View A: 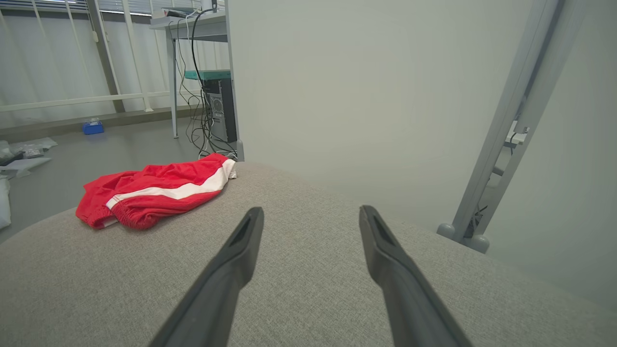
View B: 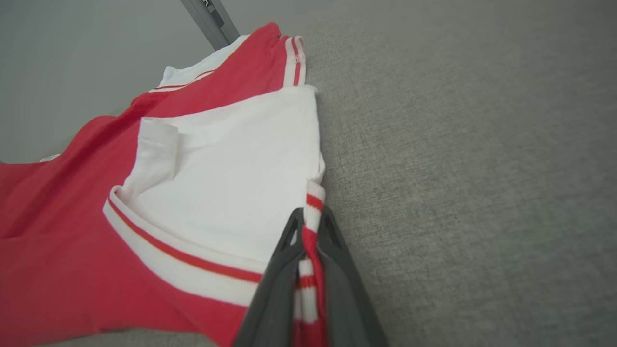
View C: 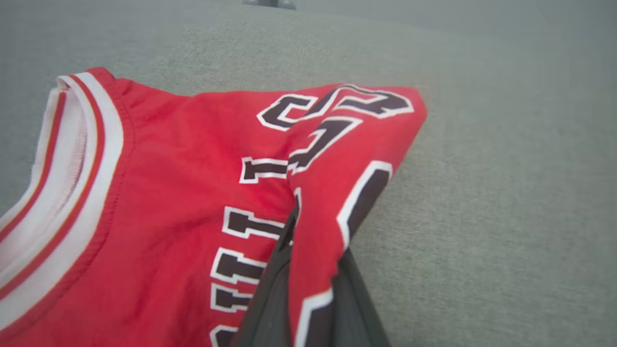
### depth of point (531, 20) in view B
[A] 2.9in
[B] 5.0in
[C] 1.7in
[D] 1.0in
B

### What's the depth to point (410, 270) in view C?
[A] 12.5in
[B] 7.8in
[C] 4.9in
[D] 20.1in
C

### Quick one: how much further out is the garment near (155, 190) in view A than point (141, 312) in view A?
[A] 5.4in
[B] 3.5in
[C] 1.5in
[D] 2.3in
A

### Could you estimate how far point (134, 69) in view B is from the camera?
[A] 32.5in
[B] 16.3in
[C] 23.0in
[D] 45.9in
C

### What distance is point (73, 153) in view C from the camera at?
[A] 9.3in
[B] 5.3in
B

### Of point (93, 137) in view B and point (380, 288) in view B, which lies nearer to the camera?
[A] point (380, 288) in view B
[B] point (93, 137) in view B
A

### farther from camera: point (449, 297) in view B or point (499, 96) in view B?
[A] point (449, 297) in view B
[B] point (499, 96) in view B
B

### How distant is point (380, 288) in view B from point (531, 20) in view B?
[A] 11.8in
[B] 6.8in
B

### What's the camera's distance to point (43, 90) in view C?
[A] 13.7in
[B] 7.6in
B

